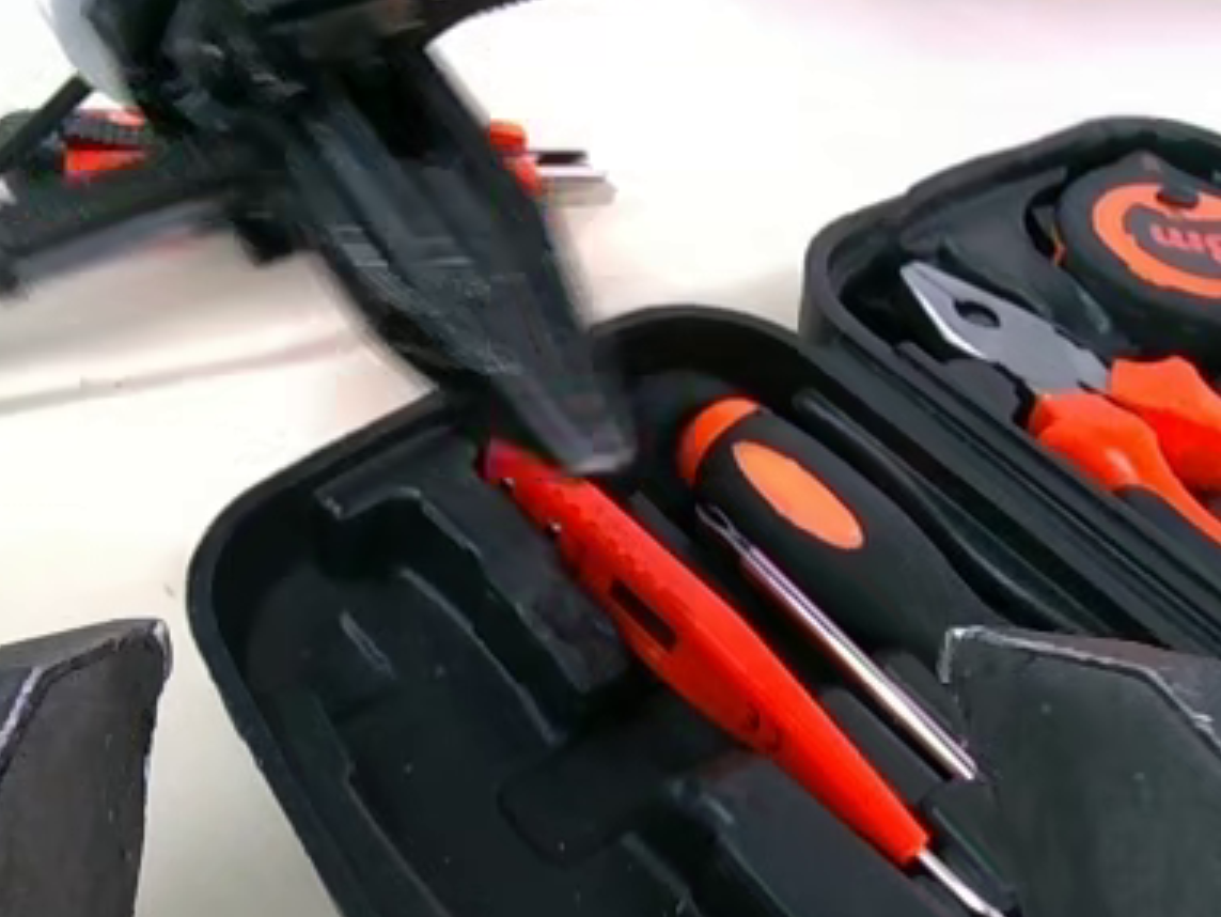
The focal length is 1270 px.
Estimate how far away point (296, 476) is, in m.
0.225
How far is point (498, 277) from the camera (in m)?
0.189
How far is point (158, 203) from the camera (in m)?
0.191
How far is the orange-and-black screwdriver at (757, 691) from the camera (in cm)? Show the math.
Real span ≈ 1.5 cm
Opposite edges: (722, 730), (783, 664)
Span in the image = √((783 - 722)² + (730 - 664)²) = 90 px
Depth = focal length · real span / span in the image = 1270 · 1.5 / 90 = 21.2 cm
